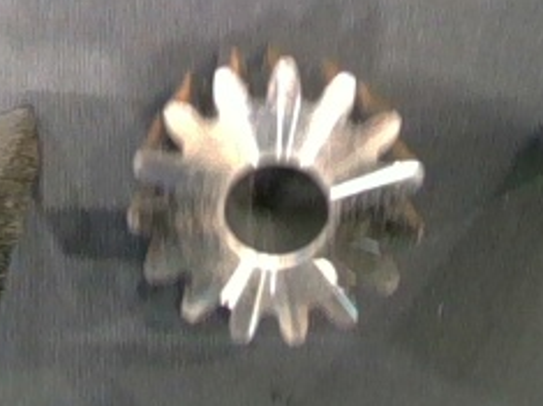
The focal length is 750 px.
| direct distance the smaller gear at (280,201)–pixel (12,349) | 6 centimetres |
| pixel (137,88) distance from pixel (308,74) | 3 centimetres |
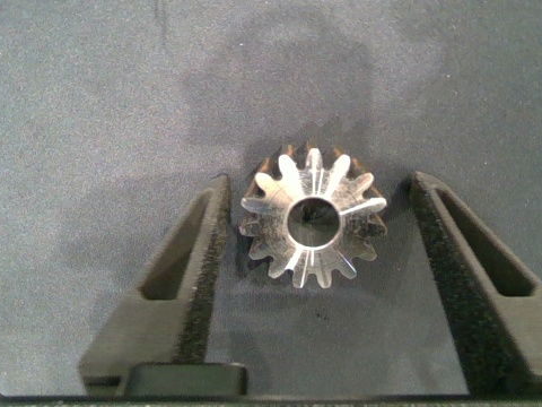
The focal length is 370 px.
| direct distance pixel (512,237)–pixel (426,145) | 5 centimetres |
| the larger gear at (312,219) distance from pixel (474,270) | 4 centimetres |
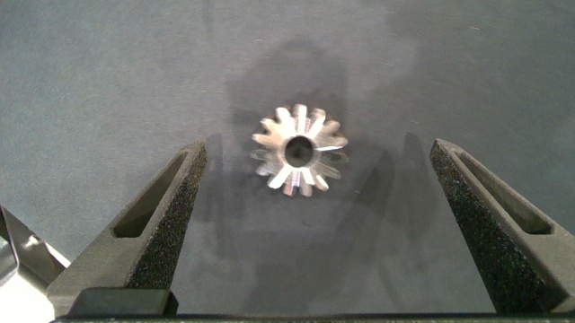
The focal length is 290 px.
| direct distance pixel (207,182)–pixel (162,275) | 8 centimetres |
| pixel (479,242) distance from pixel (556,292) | 3 centimetres |
